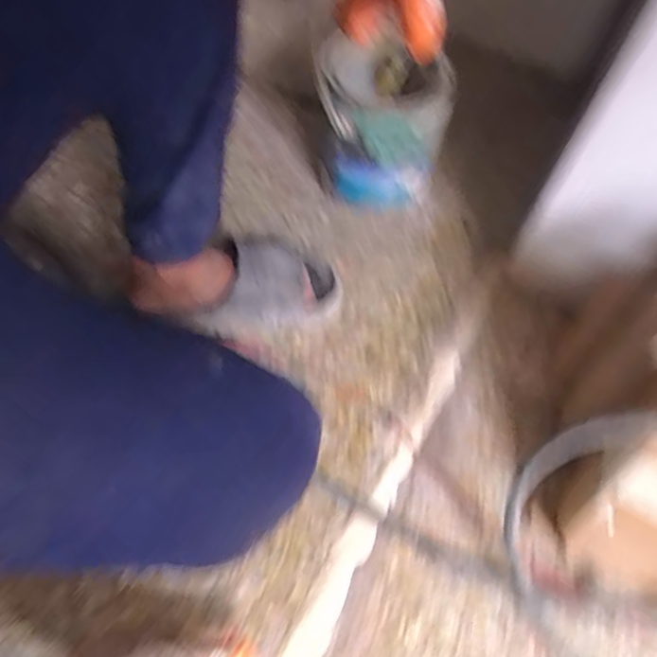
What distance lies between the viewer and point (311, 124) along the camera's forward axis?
3.073ft

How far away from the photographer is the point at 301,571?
57.5 cm

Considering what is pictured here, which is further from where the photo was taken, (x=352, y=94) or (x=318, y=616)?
(x=352, y=94)

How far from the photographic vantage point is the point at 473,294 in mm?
761

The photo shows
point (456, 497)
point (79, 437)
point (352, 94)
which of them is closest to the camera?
point (79, 437)

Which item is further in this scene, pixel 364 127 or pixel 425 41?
pixel 364 127

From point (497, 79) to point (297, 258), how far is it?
46.7 centimetres

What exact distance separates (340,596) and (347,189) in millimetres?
522

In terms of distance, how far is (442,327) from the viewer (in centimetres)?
73.0

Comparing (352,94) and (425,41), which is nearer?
(425,41)

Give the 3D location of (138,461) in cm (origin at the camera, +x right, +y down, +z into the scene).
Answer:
(-11.5, 8.0, 33.3)

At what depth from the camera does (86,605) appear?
550 mm

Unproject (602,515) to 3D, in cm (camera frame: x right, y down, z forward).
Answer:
(26.5, 18.1, 53.4)

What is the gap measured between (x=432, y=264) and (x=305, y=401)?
0.436 metres

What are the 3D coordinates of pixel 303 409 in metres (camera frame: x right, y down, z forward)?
(-0.018, 0.059, 0.402)

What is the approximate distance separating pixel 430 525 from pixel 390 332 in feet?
0.810

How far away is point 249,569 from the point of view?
1.863 feet

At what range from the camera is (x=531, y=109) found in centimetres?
85.9

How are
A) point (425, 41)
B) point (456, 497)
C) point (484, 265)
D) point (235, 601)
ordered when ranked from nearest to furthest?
point (425, 41)
point (235, 601)
point (456, 497)
point (484, 265)

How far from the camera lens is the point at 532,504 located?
595mm

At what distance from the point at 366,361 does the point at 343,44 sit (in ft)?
1.388

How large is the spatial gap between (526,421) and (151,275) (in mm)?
476

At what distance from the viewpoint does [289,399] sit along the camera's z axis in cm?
40.1
